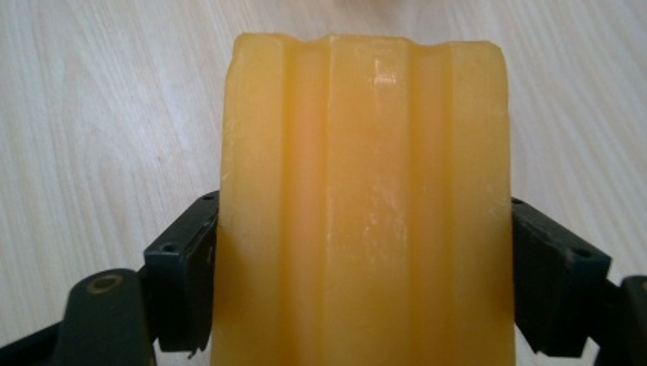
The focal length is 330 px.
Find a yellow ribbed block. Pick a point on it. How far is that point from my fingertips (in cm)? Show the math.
Where the fingertips would meet: at (349, 202), depth ≈ 11.2 cm
Yellow ribbed block: at (365, 255), depth ≈ 7.3 cm
Forward = object depth − fingertip depth = 7.3 − 11.2 = -3.9 cm
Right of the fingertips ≈ 0.1 cm
Down from the fingertips ≈ 1.0 cm
Distance = √(forward² + right² + down²) = √((-3.9)² + 0.1² + 1.0²) = 4.0 cm
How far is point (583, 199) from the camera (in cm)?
17.1
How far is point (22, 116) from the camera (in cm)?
15.7
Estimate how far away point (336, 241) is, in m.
0.07
